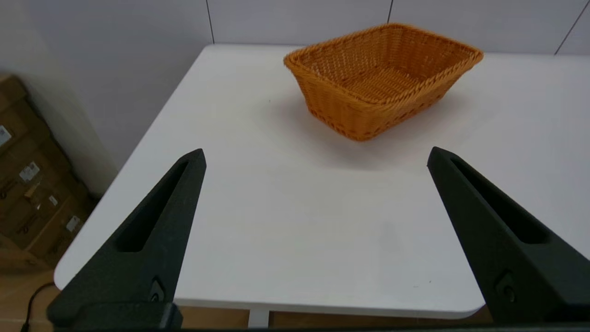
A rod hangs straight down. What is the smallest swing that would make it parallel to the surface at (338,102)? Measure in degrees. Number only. 21
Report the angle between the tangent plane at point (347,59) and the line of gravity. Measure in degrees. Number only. 9
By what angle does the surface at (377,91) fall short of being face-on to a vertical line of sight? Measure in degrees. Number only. 1
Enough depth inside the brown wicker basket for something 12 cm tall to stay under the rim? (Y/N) N
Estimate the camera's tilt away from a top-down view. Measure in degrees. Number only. 46
